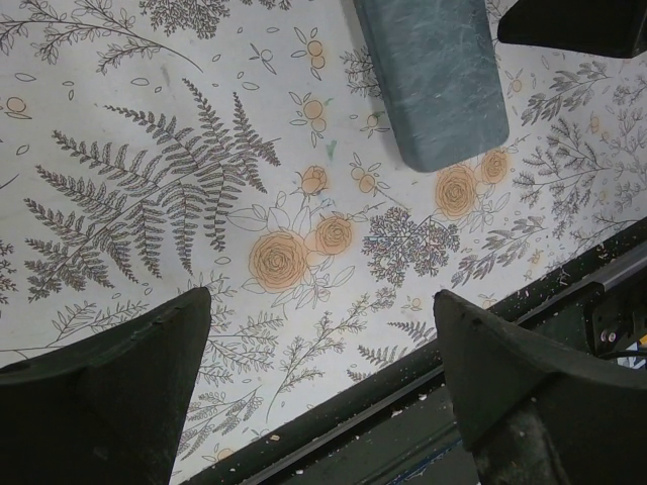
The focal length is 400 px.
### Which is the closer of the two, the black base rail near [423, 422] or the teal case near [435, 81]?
the teal case

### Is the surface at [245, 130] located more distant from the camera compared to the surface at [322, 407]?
no

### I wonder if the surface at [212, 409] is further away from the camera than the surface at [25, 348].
yes

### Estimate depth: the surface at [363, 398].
12.0 in

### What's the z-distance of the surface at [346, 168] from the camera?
10.4 in

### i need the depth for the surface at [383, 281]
11.5 in

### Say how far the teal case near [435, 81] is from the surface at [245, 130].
4.7 in

